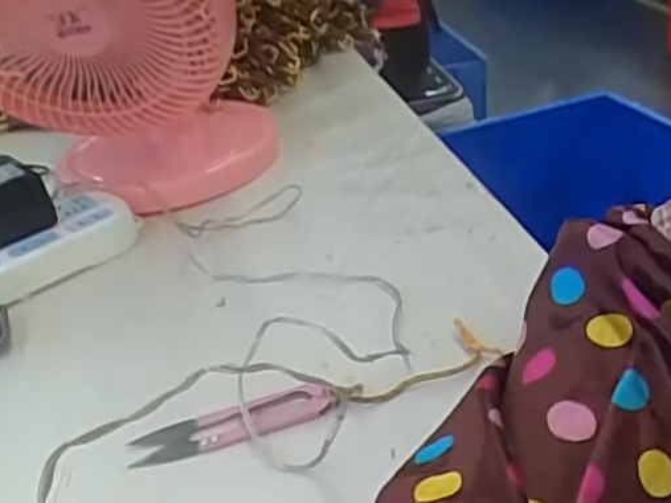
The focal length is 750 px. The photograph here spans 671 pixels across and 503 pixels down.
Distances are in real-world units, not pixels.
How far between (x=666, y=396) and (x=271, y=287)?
270mm

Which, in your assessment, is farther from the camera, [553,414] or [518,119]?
[518,119]

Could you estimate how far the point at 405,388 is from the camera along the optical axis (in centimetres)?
39.2

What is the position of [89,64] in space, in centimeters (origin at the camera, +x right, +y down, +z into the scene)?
(-18.1, -13.8, 56.0)

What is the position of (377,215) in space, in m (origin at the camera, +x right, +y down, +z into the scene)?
(0.031, -0.027, 0.549)

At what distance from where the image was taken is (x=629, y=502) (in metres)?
0.262

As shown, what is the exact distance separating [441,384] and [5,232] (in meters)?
0.334

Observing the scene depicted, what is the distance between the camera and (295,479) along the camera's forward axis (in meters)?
0.357

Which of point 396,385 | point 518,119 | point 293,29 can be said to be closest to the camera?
point 396,385

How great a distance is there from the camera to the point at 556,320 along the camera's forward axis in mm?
315

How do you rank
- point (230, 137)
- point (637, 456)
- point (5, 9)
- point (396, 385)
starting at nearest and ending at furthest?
point (637, 456), point (396, 385), point (5, 9), point (230, 137)

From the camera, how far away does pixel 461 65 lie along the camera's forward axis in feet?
5.679

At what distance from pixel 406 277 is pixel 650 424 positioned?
224 millimetres

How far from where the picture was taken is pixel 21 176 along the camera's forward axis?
53.4 cm

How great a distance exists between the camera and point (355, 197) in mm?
580

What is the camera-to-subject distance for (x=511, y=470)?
247 millimetres

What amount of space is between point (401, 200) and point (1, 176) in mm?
286

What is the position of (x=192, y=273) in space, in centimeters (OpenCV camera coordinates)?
(-9.7, 1.5, 51.7)

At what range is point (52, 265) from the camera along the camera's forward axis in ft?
1.731

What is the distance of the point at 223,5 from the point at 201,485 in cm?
40.7

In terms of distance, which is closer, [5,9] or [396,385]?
[396,385]

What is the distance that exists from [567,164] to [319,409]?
1062mm

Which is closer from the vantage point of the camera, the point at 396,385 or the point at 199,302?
the point at 396,385
